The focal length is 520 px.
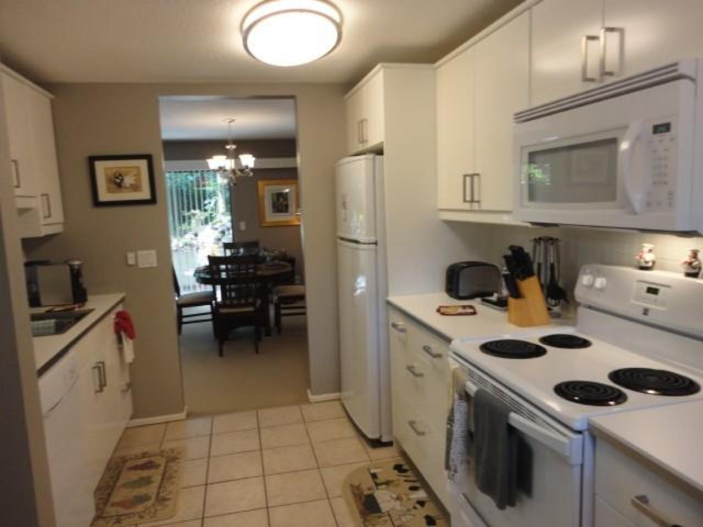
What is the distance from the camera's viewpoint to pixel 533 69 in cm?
194

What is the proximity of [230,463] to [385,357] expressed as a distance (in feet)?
3.48

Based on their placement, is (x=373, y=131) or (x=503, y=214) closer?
(x=503, y=214)

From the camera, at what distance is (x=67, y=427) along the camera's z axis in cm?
203

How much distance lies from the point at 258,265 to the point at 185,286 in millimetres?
2790

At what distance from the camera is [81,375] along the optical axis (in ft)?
7.75

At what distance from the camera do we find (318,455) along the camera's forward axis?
2.98m

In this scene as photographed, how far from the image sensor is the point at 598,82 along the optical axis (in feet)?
5.26

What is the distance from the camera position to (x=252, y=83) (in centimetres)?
342

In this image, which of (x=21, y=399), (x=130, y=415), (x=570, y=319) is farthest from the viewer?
(x=130, y=415)

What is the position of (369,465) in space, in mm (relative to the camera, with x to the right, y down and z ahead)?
(98, 1108, 2838)

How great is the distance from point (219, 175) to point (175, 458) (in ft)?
15.9

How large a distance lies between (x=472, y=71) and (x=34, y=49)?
214 centimetres

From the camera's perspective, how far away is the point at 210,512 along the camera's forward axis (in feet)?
8.14

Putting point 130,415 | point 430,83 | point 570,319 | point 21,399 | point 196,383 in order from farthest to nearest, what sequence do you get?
point 196,383, point 130,415, point 430,83, point 570,319, point 21,399

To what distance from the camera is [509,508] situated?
62.7 inches

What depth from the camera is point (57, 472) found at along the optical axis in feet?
6.14

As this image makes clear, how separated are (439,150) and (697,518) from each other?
213 centimetres

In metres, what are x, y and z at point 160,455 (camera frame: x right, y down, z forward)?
(-1.13, 1.13, 3.05)

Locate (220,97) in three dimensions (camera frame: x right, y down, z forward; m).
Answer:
(-0.86, -1.10, 3.42)

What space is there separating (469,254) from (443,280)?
0.21 meters

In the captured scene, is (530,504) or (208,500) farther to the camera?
(208,500)

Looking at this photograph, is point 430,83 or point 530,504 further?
point 430,83
